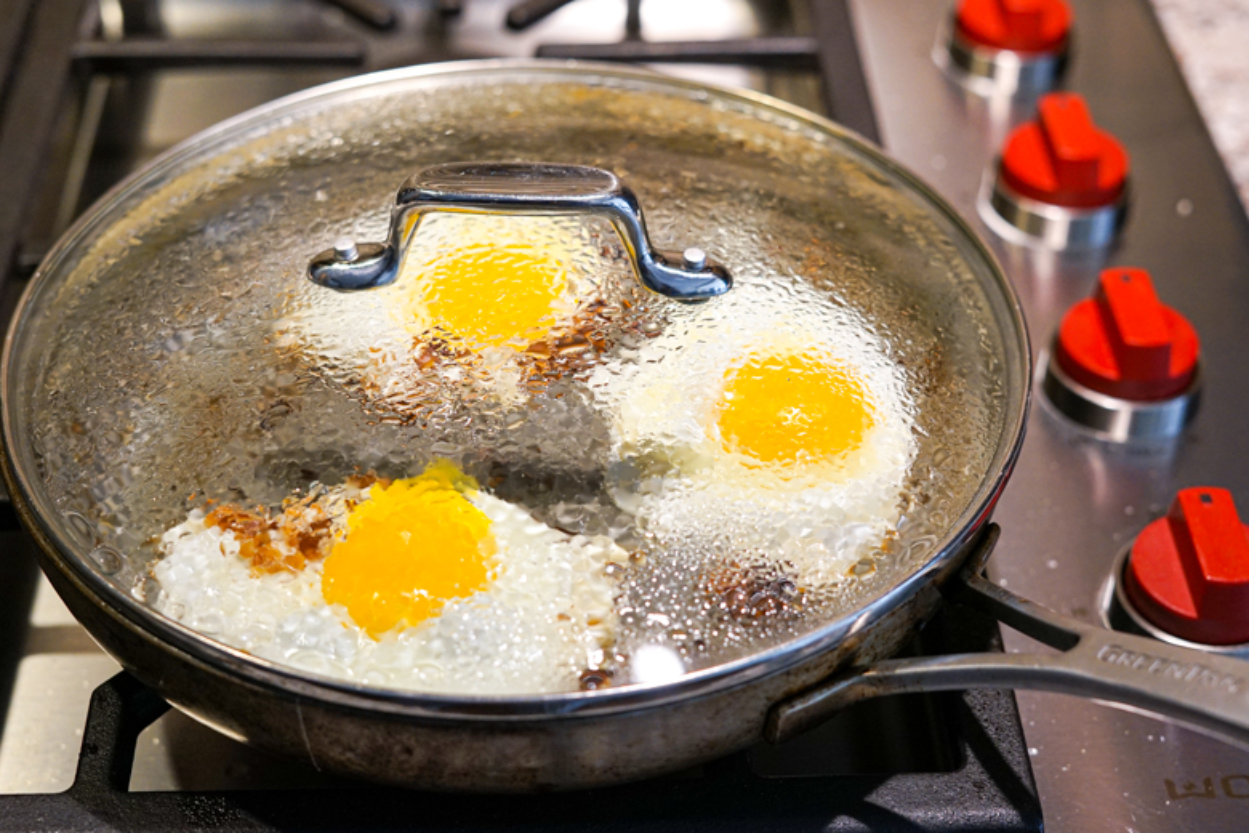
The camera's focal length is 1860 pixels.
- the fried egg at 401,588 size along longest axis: 12 cm
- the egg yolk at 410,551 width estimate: 5 cm
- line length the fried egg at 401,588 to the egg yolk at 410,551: 1 cm
